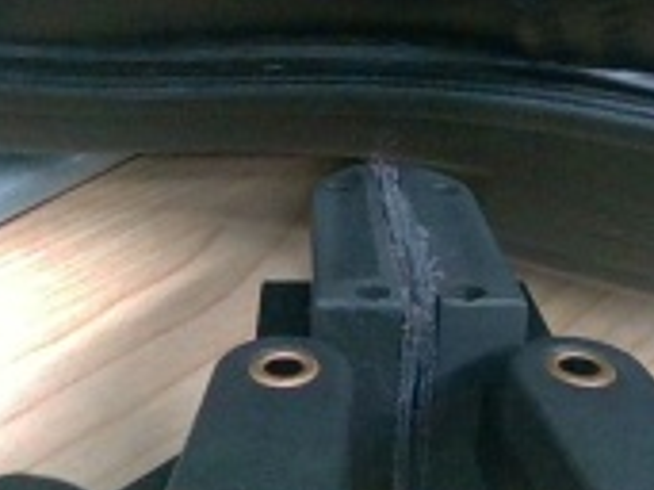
camera-to-surface at (139, 170) distance: 17 cm.
camera-to-surface at (479, 28) distance: 9 cm.
camera-to-surface at (109, 36) distance: 12 cm.
camera-to-surface at (506, 334) distance: 8 cm.
camera-to-surface at (212, 139) distance: 12 cm.
